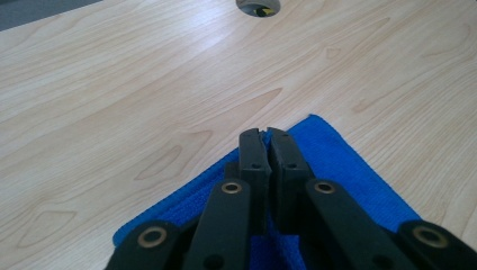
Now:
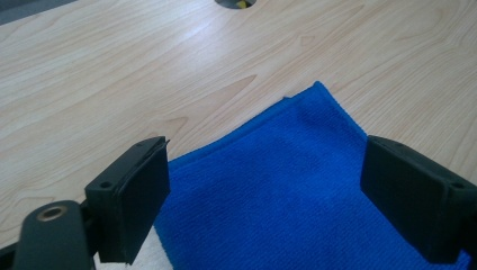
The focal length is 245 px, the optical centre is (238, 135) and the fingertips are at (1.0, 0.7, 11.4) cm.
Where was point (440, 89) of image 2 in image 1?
[470, 110]
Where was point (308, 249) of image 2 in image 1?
out of view
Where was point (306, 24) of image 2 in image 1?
[332, 35]
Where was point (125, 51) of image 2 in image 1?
[147, 57]
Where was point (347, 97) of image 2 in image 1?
[375, 115]
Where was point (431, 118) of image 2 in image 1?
[461, 141]
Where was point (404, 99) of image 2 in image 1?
[433, 119]
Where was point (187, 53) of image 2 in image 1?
[211, 62]
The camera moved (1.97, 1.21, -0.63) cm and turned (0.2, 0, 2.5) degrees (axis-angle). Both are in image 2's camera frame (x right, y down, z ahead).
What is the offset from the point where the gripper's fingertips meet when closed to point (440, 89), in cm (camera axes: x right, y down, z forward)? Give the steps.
Match in image 1: (470, 110)
Lens distortion: small
Without the rotation = (470, 110) rotated by (-0.2, 0, -2.5) degrees = (469, 101)
Disparity in x = 469 - 440 = 29 px
Pixels from centre = 469 - 238 = 231 px
Depth = (focal length * move right - pixels from centre * move ahead) / disparity = (245 * 1.97 - 231 * (-0.63)) / 29 = (482.65 - (-145.53)) / 29 = 628.18 / 29 = 21.7 cm
Right of the camera ≈ 18.1 cm
Down from the camera ≈ -4.1 cm
Offset = (right, down, depth) - fingertips = (18.1, -4.1, 21.7) - (1.0, 0.7, 11.4) = (17.1, -4.8, 10.3) cm
Between the fingers? no
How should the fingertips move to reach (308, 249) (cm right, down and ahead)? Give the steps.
Match in image 1: out of view, so can't triangulate
Depth ≈ 14.2 cm
Right of the camera = (x - centre x) * depth / focal length = (308 - 238) * 14.2 / 245 = 4.1 cm
Down from the camera = (y - centre y) * depth / focal length = (249 - 135) * 14.2 / 245 = 6.6 cm
Offset = (right, down, depth) - fingertips = (4.1, 6.6, 14.2) - (1.0, 0.7, 11.4) = (3.1, 5.9, 2.8) cm
Between the fingers? no
